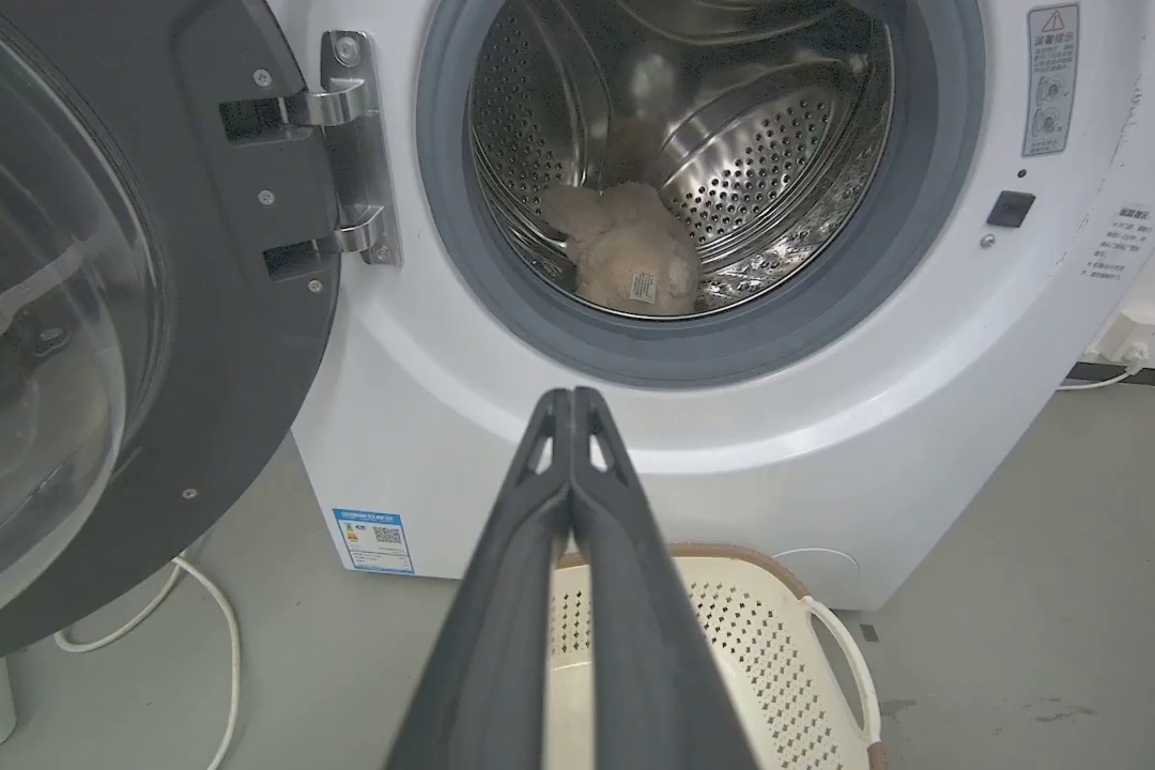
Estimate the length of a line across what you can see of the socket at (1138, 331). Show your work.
Physical size ≈ 10.0 cm
Opposite edges: (1119, 362), (1150, 313)
Size in the image = √((1150 − 1119)² + (362 − 313)²) = 58 px
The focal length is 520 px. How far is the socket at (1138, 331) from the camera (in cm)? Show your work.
Depth = focal length × physical size / size in the image = 520 × 10.0 / 58 = 89.7 cm
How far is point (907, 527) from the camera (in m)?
0.480
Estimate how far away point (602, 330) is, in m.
0.447
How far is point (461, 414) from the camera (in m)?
0.426
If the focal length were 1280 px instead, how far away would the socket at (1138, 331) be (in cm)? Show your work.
Depth = focal length × physical size / size in the image = 1280 × 10.0 / 58 = 220.7 cm
